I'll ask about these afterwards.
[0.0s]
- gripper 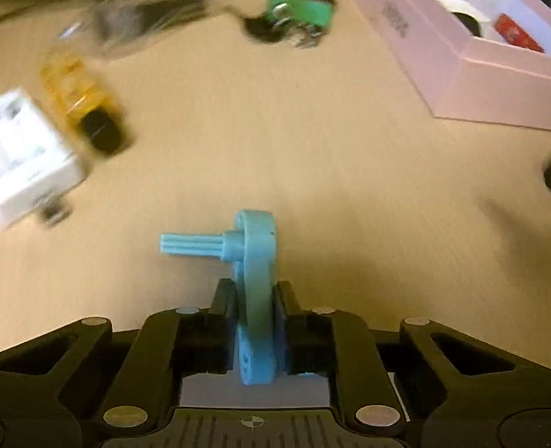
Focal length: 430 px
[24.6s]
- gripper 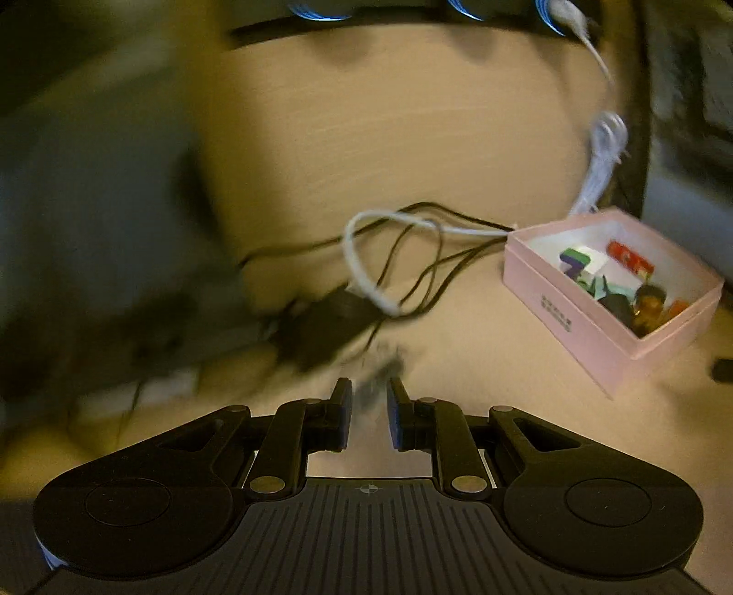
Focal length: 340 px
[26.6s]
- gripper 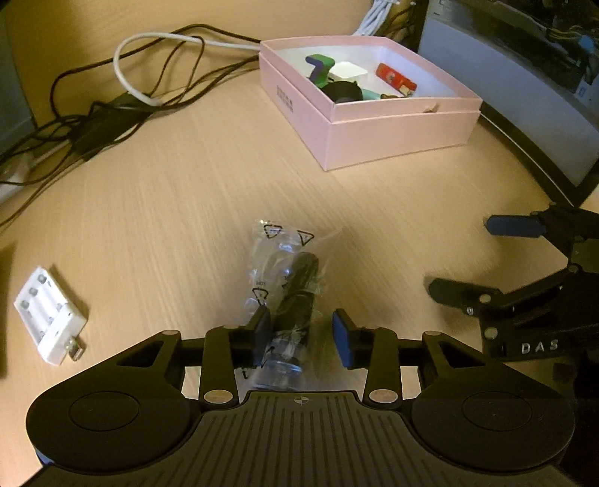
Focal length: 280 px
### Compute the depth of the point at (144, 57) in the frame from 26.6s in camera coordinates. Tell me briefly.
Estimated at 0.269 m.

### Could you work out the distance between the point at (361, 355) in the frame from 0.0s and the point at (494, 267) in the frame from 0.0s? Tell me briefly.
0.168 m or so.

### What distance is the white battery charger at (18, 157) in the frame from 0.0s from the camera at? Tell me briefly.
Estimated at 0.186 m.

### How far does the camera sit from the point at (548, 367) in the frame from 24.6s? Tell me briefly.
That's 0.276 m.

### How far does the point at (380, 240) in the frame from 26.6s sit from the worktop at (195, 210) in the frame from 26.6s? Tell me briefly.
0.148 m or so.

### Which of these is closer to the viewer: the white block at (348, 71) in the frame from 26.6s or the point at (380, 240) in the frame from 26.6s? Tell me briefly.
The point at (380, 240) in the frame from 26.6s sits closer.

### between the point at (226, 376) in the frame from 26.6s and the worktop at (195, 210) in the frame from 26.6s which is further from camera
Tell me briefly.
That would be the worktop at (195, 210) in the frame from 26.6s.

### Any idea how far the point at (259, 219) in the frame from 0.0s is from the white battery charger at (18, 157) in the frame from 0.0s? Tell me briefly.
The distance is about 0.132 m.

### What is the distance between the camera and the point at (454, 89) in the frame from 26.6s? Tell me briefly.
It's roughly 0.264 m from the lens.

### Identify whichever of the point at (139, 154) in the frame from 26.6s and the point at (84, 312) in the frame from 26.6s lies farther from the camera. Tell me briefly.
The point at (139, 154) in the frame from 26.6s, by depth.

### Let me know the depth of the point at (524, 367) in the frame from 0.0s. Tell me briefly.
Approximately 0.072 m.

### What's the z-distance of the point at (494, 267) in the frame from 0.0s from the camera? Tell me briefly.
Approximately 0.213 m.

